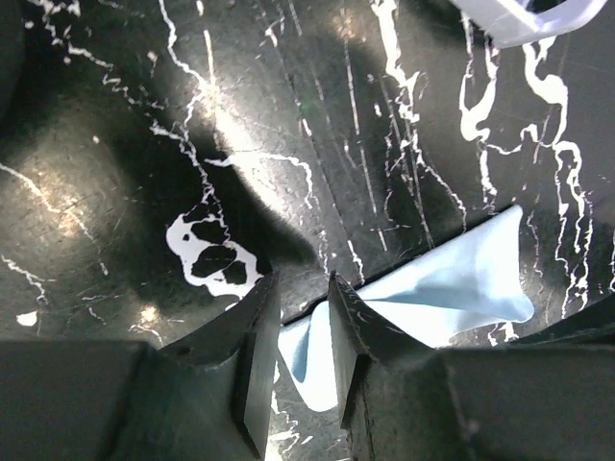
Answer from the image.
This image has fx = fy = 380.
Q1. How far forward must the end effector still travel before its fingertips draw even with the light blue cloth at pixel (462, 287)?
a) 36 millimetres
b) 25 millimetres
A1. b

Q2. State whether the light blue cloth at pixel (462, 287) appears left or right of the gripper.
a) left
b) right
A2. b

